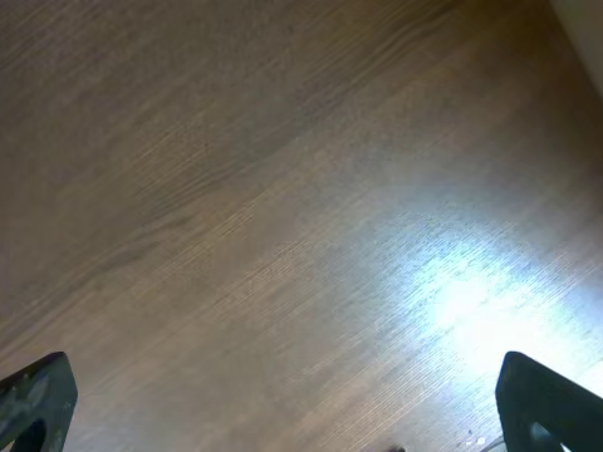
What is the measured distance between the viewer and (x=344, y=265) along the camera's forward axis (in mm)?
383

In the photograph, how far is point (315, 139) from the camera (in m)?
0.361

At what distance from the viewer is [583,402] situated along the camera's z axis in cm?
7.1

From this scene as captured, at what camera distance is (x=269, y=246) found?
370 millimetres

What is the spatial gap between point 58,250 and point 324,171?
0.791 ft

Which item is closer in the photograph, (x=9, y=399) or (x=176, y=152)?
(x=9, y=399)

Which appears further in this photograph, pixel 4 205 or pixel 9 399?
pixel 4 205

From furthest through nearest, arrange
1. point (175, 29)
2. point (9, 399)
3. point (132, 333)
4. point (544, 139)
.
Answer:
1. point (544, 139)
2. point (132, 333)
3. point (175, 29)
4. point (9, 399)

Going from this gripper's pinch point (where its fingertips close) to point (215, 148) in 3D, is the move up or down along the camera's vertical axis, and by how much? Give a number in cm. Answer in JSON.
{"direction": "up", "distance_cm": 10.1}

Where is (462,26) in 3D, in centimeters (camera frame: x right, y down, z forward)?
(14.4, -17.8, 36.5)

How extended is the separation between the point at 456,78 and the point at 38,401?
1.277 ft

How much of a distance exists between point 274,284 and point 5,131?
0.258 metres

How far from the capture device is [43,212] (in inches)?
13.24

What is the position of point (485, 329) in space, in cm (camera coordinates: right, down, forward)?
(18.6, 10.5, 41.6)

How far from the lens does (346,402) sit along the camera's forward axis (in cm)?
40.6

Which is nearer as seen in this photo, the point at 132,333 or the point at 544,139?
the point at 132,333

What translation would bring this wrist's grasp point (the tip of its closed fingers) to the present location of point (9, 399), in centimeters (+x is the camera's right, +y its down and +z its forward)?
(-5.0, -0.3, -2.4)

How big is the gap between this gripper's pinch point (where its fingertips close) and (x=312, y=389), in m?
0.329

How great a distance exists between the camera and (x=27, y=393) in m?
0.076

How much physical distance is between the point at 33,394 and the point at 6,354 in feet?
1.157

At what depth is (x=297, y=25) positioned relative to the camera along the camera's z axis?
1.126ft

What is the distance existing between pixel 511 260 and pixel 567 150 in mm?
119

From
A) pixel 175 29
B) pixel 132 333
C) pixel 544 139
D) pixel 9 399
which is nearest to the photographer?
pixel 9 399

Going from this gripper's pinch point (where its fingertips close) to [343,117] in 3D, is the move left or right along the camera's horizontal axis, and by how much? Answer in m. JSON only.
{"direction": "right", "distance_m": 0.040}

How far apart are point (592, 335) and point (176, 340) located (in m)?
0.429

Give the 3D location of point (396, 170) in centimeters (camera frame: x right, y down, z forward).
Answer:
(8.7, -5.1, 37.6)

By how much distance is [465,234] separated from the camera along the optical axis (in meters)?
0.397
